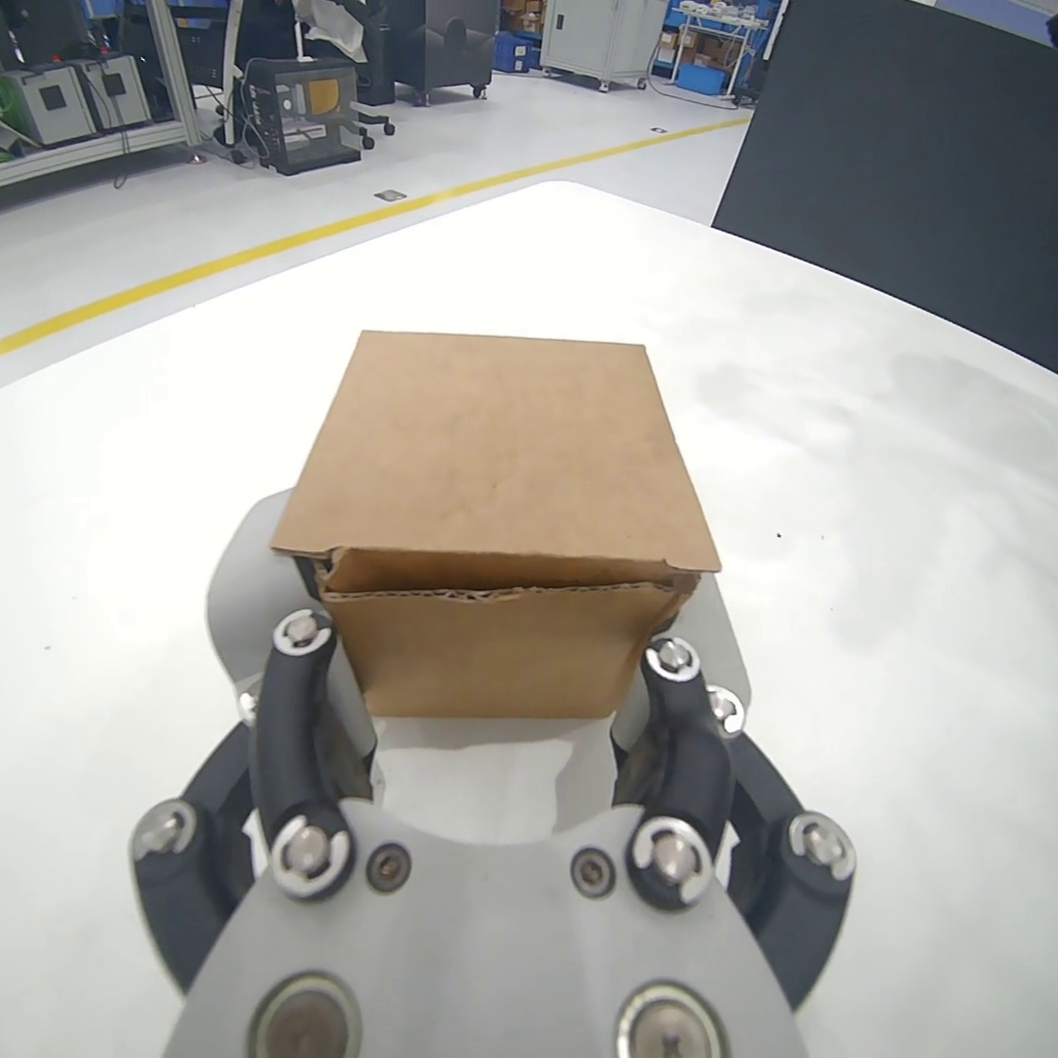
How wide should I open the fingers to get around the carton?
3.4 in
Report the depth value at the carton.
4.1 in
